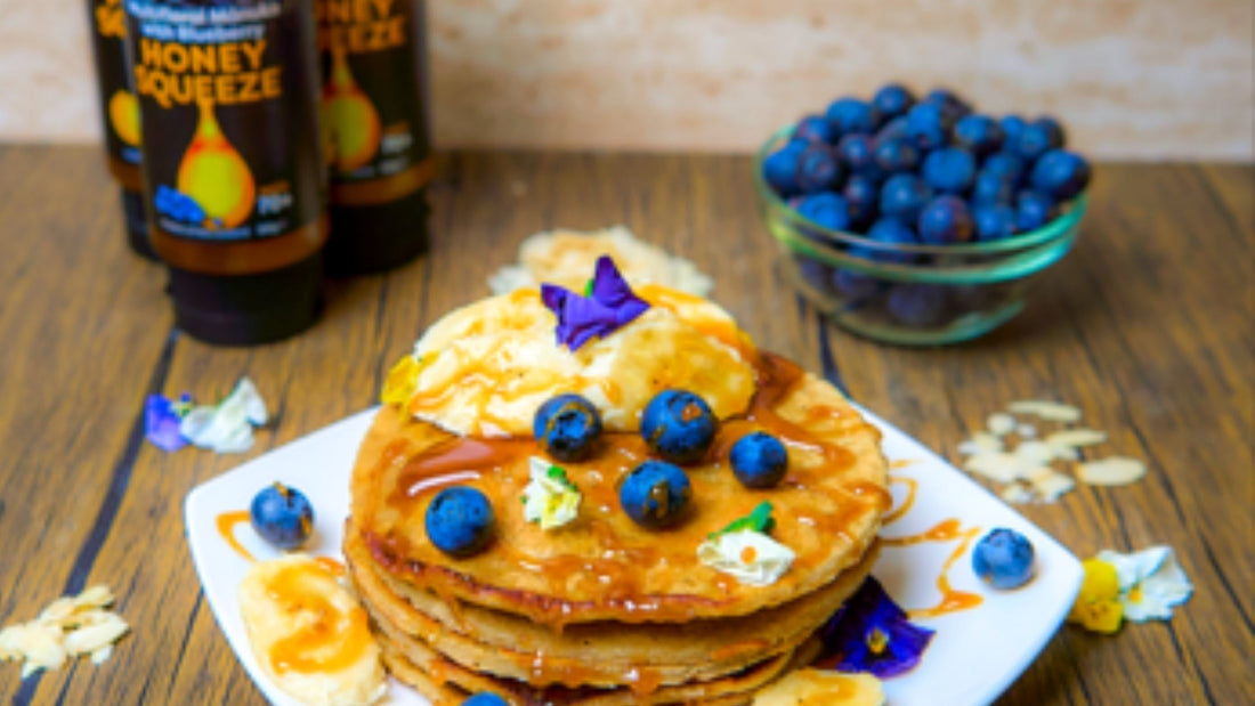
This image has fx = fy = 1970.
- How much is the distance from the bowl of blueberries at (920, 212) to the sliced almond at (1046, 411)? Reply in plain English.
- Best guess: 6.6 centimetres.
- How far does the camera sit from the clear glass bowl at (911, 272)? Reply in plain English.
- Estimated at 54.9 centimetres.
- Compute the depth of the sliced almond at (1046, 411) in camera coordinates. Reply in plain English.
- That's 55.1 centimetres.
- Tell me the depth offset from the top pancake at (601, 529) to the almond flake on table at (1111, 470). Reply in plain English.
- Close to 9.7 centimetres.
